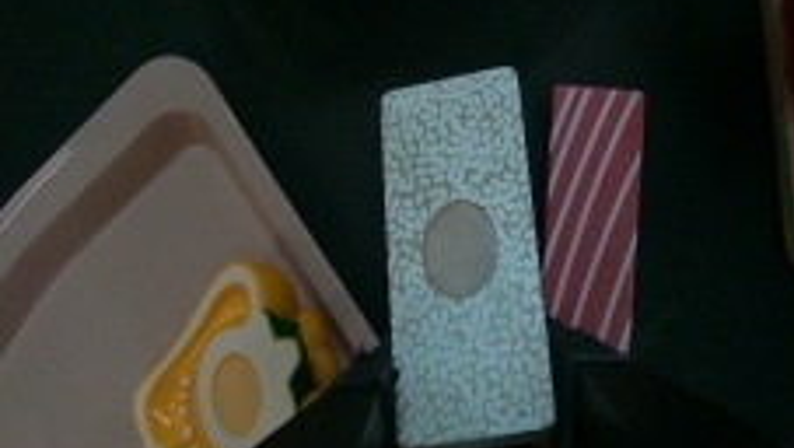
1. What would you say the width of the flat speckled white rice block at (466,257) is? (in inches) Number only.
1.3
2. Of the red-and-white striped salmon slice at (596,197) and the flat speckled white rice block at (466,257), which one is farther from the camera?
red-and-white striped salmon slice
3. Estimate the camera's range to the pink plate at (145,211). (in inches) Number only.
6.8
